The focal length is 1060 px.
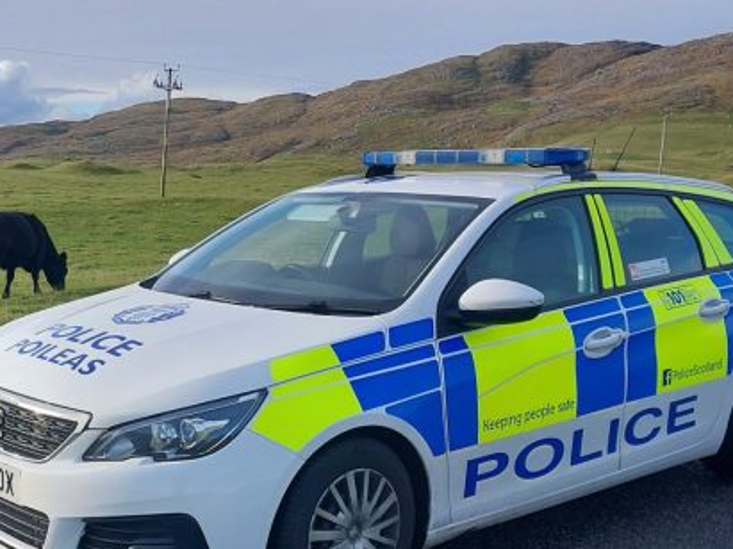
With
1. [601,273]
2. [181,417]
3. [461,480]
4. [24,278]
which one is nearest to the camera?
[181,417]

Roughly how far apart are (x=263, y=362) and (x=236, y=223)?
2077 millimetres

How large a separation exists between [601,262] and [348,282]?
132 centimetres

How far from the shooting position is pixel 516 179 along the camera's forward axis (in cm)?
536

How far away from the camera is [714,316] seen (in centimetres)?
561

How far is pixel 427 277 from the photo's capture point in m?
4.48

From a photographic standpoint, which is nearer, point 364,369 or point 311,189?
point 364,369

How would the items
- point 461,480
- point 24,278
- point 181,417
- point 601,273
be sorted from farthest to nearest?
point 24,278 → point 601,273 → point 461,480 → point 181,417

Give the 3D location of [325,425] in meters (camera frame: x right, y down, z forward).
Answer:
(-0.15, 0.54, 3.80)

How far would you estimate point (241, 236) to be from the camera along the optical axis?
5524mm

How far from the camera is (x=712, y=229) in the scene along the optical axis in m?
6.07

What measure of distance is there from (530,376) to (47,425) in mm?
2014

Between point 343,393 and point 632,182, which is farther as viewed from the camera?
point 632,182

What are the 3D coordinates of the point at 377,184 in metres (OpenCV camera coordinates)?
(0.05, -0.47, 5.56)

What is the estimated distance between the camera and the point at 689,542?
16.4ft

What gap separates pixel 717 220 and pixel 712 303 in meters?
0.74

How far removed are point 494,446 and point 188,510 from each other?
4.69 feet

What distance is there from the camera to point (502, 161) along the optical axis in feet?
18.2

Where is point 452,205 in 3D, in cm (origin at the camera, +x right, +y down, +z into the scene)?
(40, -32, 498)

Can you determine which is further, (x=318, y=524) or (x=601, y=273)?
(x=601, y=273)

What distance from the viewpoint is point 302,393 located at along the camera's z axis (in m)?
3.82

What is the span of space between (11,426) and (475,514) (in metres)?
1.90

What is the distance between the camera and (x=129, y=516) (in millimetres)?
3595
